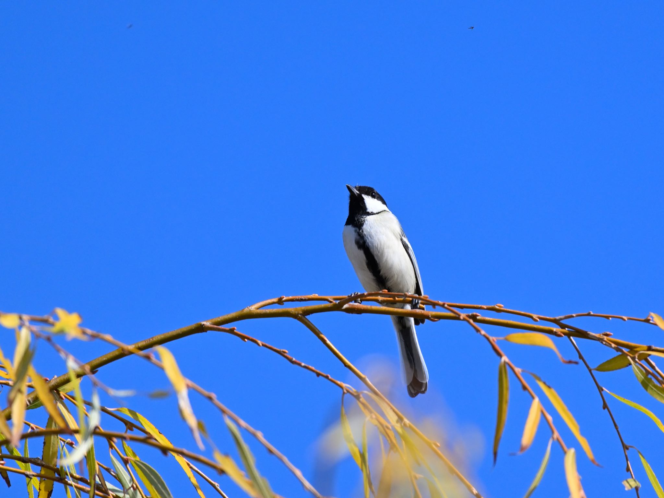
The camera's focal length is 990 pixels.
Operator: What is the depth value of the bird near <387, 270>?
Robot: 60.3 centimetres.
